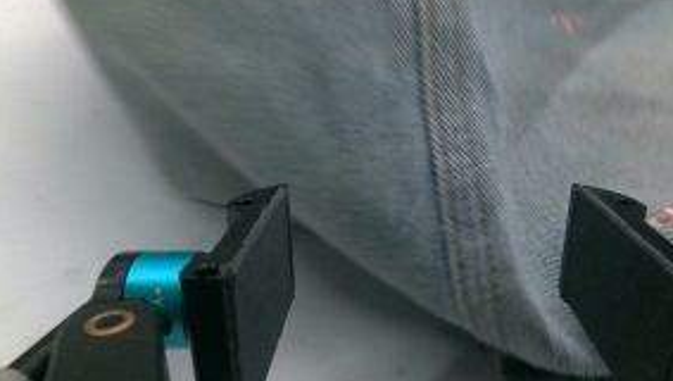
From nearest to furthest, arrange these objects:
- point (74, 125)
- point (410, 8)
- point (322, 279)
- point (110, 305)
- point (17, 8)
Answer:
point (110, 305)
point (410, 8)
point (322, 279)
point (74, 125)
point (17, 8)

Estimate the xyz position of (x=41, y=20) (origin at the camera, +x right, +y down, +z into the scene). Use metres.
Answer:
(-0.106, -0.061, 0.198)

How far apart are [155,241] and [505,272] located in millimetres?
93

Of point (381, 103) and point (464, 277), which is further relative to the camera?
point (381, 103)

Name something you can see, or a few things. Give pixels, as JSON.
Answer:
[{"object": "denim shorts", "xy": [498, 113]}]

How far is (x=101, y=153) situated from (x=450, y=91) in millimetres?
105

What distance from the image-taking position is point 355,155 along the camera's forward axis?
11.7cm

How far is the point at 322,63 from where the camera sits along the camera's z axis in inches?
5.00

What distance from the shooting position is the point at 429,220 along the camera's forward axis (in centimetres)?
10.8

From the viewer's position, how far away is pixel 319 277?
0.479 feet

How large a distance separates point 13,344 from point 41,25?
12.6 cm

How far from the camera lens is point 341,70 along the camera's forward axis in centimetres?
12.6

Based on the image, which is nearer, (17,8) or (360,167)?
(360,167)

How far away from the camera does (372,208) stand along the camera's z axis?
0.356ft

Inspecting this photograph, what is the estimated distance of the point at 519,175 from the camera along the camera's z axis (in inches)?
7.21

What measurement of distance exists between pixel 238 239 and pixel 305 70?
0.059 meters

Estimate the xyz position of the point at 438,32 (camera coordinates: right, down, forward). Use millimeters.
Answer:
(25, -38, 125)

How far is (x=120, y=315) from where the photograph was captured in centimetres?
7.2
